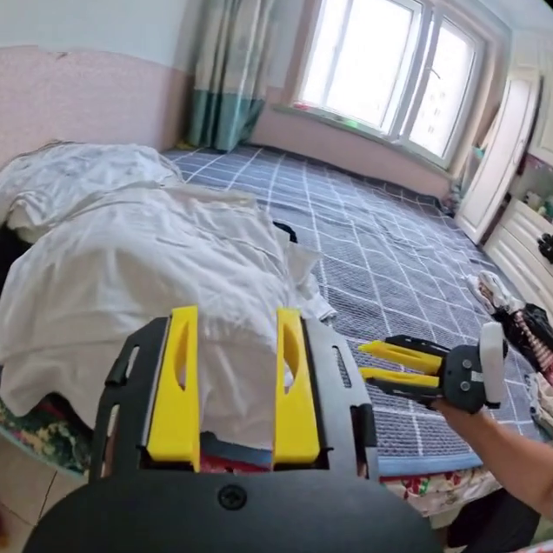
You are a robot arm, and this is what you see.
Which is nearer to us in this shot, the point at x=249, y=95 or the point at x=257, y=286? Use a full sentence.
Comparing the point at x=249, y=95 with the point at x=257, y=286, the nearer to the camera is the point at x=257, y=286.
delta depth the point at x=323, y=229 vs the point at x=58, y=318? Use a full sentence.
The point at x=323, y=229 is more remote from the camera than the point at x=58, y=318 by 32.4 in.
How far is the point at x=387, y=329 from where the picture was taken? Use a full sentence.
The point at x=387, y=329 lies at roughly 25.3 in from the camera.
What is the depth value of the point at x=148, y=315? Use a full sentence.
Seen from the camera, the point at x=148, y=315 lies at a depth of 9.6 in.
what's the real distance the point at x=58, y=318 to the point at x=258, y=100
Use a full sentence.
The 3D distance between the point at x=58, y=318 and the point at x=258, y=100 comes to 85.3 in.
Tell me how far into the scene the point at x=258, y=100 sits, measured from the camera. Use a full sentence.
Measured from the camera, the point at x=258, y=100 is 69.4 in away.
